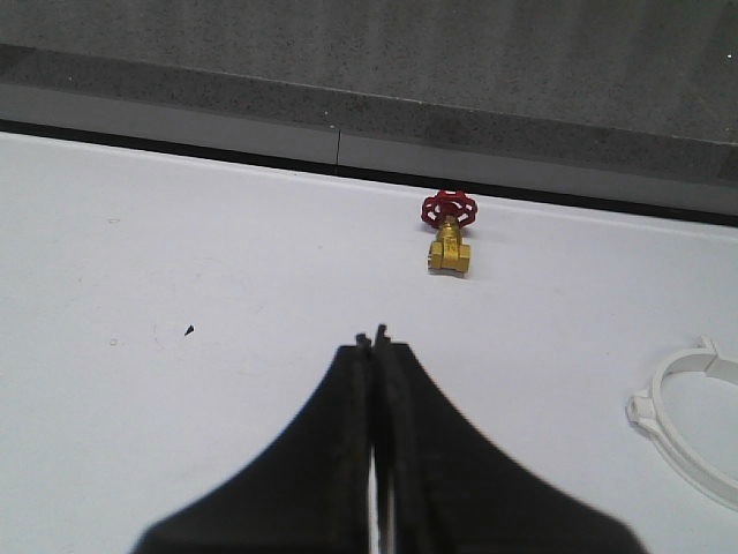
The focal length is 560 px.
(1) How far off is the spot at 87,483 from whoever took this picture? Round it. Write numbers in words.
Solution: Thirty-three centimetres.
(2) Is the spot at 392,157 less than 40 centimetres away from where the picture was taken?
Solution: No.
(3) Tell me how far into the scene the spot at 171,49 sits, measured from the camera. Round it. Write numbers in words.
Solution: Fifty-six centimetres.
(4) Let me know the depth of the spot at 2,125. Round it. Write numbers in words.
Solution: Fifty-nine centimetres.
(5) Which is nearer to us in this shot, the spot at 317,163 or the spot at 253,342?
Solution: The spot at 253,342.
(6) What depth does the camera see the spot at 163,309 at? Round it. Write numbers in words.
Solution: Forty-three centimetres.
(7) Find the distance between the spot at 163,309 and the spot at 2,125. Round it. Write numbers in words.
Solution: Thirty-three centimetres.
